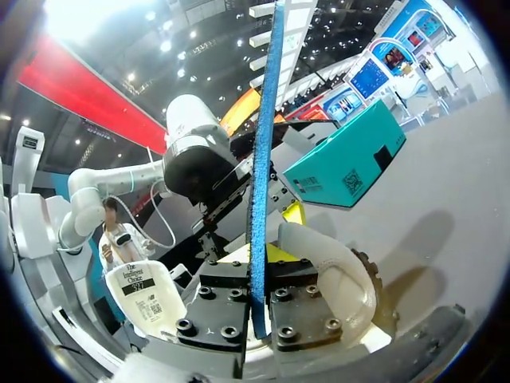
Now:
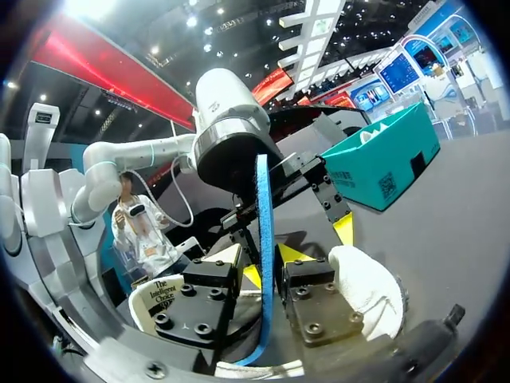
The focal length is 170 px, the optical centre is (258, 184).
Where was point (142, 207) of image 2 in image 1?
[128, 236]
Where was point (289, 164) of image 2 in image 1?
[240, 169]
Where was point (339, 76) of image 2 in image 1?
[311, 90]
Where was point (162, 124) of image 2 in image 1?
[141, 154]
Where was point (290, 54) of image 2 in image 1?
[261, 74]
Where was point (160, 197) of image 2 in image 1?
[145, 225]
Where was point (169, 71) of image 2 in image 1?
[145, 98]
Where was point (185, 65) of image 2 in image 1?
[160, 92]
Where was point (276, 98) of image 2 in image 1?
[250, 119]
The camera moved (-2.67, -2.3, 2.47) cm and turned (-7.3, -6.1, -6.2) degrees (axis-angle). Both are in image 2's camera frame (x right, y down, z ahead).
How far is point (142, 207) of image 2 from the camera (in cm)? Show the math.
Same point in image 1: (128, 236)
Lens distortion: too large to triangulate
Depth by eye ≈ 117.3 cm
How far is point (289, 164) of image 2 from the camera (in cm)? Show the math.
Same point in image 1: (240, 169)
Lens distortion: small
Without the rotation = (240, 169) rotated by (7.3, 6.1, 6.2) degrees = (261, 146)
Disparity in x = 261 − 289 = -28 px
Pixels from centre = 261 − 258 = 3 px
Depth = (focal length × move right − pixels from centre × move ahead) / disparity = (170 × (-2.67) − 3 × 2.47) / (-28) = (-453.9 − 7.41) / (-28) = -461.31 / (-28) = 16.5 cm
